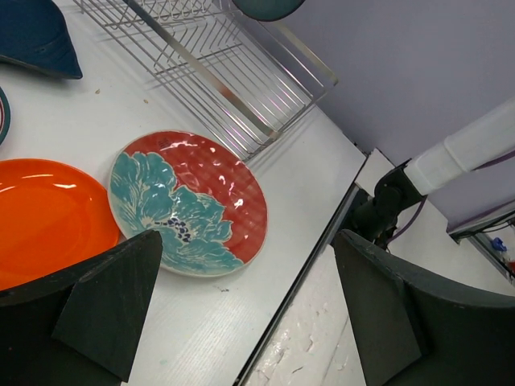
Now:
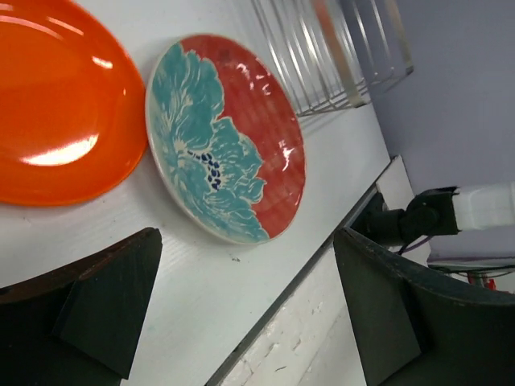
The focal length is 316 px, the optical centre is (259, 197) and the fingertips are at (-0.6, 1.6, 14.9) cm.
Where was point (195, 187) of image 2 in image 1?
[167, 246]
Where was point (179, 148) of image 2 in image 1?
[146, 223]
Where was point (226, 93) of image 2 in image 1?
[175, 169]
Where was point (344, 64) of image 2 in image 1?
[253, 115]
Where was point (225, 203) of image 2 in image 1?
[198, 249]
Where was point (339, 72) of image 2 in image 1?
[252, 121]
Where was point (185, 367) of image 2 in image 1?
out of view
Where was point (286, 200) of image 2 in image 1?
[254, 229]
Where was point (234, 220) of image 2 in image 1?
[209, 260]
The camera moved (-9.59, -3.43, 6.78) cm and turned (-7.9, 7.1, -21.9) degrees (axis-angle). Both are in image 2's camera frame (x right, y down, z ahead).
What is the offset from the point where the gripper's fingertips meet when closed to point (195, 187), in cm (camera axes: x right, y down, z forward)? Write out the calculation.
In image 1: (167, 246)
Lens distortion: small
With the camera's turn undone = (167, 246) rotated by (7.9, -7.1, 21.9) degrees = (120, 157)
Parallax in x = 120 − 195 = -75 px
Pixels from centre = 120 − 259 = -139 px
Depth = (focal length × move right − pixels from centre × move ahead) / parallax = (316 × (-9.59) − (-139) × 6.78) / (-75) = (-3030.44 − (-942.42)) / (-75) = -2088.02 / (-75) = 27.8 cm
Right of the camera = (x − centre x) × depth / focal length = (195 − 259) × 27.8 / 316 = -5.6 cm
Down from the camera = (y − centre y) × depth / focal length = (187 − 197) × 27.8 / 316 = -0.9 cm
From the fingertips = (right, down, depth) − fingertips = (-5.6, -0.9, 27.8) − (-0.6, 1.6, 14.9) = (-5.0, -2.5, 12.9) cm
Between the fingers? no
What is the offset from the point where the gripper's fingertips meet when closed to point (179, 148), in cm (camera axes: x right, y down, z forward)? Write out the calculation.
In image 1: (146, 223)
Lens distortion: small
With the camera's turn undone = (146, 223) rotated by (7.9, -7.1, 21.9) degrees = (106, 126)
Parallax in x = 106 − 179 = -73 px
Pixels from centre = 106 − 259 = -153 px
Depth = (focal length × move right − pixels from centre × move ahead) / parallax = (316 × (-9.59) − (-153) × 6.78) / (-73) = (-3030.44 − (-1037.34)) / (-73) = -1993.1 / (-73) = 27.3 cm
Right of the camera = (x − centre x) × depth / focal length = (179 − 259) × 27.3 / 316 = -6.9 cm
Down from the camera = (y − centre y) × depth / focal length = (148 − 197) × 27.3 / 316 = -4.2 cm
From the fingertips = (right, down, depth) − fingertips = (-6.9, -4.2, 27.3) − (-0.6, 1.6, 14.9) = (-6.3, -5.8, 12.4) cm
Between the fingers? no
